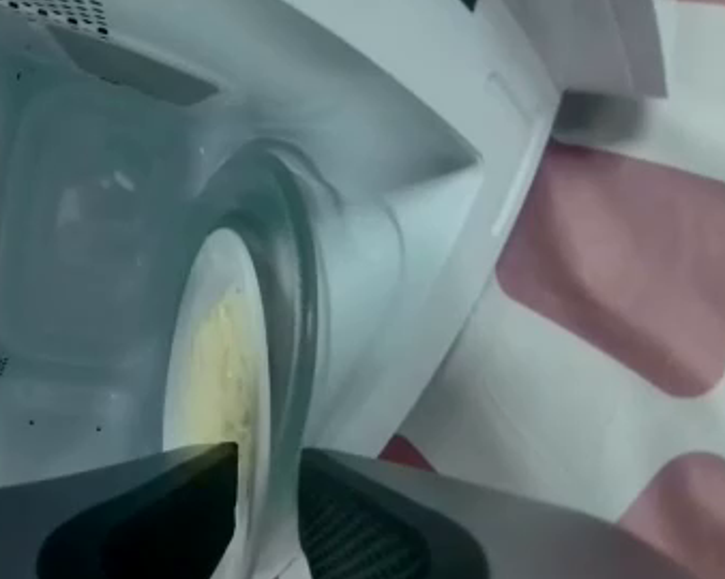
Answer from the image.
Prompt: Is the surface at 151,505 farther from the camera than the surface at 41,101?
Response: No.

Prompt: Is the surface at 374,219 farther from the camera than the surface at 114,91?
Response: No.

Prompt: Is the surface at 354,440 farther from the camera than the surface at 442,565?
Response: Yes.

Prompt: distance camera the surface at 530,294
Response: 11.2 cm.

Prompt: Work out how far the surface at 114,91 is from the surface at 374,219.
Response: 23.5 cm.

Prompt: how far away is the surface at 442,565 from the surface at 41,101
Response: 32.0 cm.

